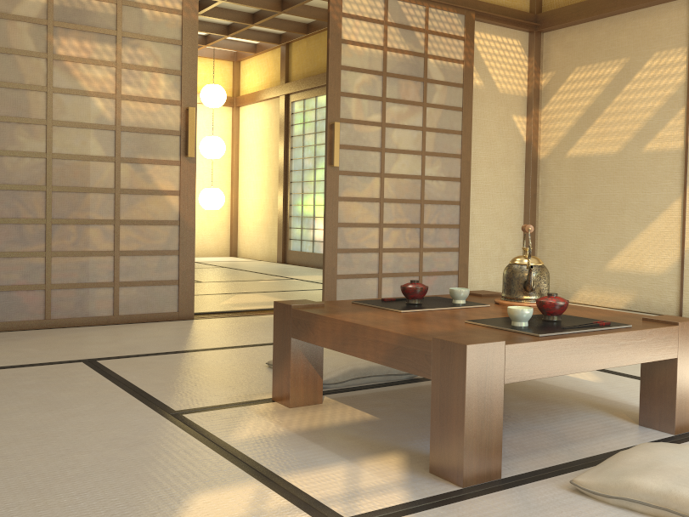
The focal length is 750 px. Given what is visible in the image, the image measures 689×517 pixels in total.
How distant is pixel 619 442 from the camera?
223cm

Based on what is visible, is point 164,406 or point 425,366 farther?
point 164,406

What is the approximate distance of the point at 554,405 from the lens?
105 inches

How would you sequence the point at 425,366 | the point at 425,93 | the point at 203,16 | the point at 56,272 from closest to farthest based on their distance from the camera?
the point at 425,366, the point at 56,272, the point at 425,93, the point at 203,16

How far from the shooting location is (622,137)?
5.62 meters

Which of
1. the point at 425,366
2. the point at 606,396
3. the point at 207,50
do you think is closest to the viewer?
the point at 425,366

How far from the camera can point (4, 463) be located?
1.97m

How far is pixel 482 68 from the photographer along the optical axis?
236 inches

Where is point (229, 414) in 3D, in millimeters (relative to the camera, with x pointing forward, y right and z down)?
(2476, -373, 507)

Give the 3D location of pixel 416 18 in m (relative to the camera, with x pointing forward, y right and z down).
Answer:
(5.48, 0.53, -1.76)

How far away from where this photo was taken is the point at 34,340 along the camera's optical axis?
3.80 m

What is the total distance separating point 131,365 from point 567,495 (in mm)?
2035

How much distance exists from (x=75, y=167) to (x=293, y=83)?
5.74 meters

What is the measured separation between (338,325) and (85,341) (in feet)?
6.49

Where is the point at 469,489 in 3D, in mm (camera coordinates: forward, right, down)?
(1831, 303, 558)

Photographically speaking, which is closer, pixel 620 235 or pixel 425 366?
pixel 425 366

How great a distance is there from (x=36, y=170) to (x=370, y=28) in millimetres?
2461

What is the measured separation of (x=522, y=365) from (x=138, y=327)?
2.85 metres

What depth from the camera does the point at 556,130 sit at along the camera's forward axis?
616 centimetres

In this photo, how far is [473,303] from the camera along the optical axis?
2.73 metres

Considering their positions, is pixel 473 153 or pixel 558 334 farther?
pixel 473 153

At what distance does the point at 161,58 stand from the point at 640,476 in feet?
12.1

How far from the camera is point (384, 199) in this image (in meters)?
5.41
